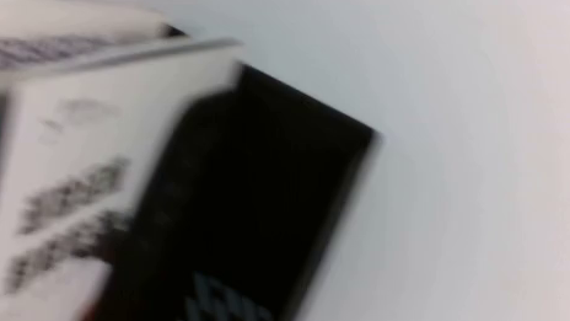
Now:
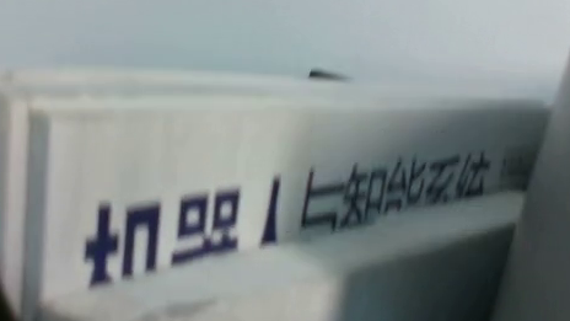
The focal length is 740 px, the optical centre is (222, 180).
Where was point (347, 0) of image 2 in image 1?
out of view
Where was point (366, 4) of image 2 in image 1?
out of view
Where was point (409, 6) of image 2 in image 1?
out of view
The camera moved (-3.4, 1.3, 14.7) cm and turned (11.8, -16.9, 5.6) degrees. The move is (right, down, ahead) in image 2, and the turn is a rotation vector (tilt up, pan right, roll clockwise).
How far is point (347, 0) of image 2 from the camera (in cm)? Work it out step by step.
In image 1: out of view, so can't triangulate
Estimated depth ≈ 29.3 cm
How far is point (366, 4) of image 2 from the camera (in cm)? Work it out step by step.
In image 1: out of view, so can't triangulate
Estimated depth ≈ 29.5 cm
